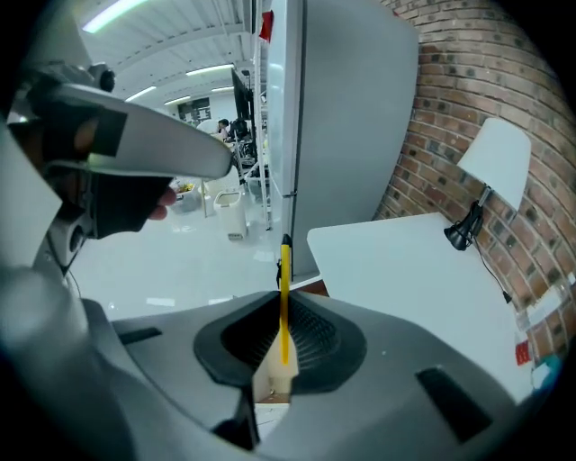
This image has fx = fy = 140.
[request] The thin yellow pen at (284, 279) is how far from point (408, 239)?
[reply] approximately 341 millimeters
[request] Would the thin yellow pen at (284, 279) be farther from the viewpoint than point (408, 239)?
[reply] no
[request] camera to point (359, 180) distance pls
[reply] approximately 536 millimeters
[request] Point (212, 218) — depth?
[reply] approximately 1475 millimeters
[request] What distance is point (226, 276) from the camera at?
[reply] approximately 989 millimeters
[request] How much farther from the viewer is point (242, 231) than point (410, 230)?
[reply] approximately 932 millimeters
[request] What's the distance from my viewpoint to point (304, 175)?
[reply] approximately 475 millimeters
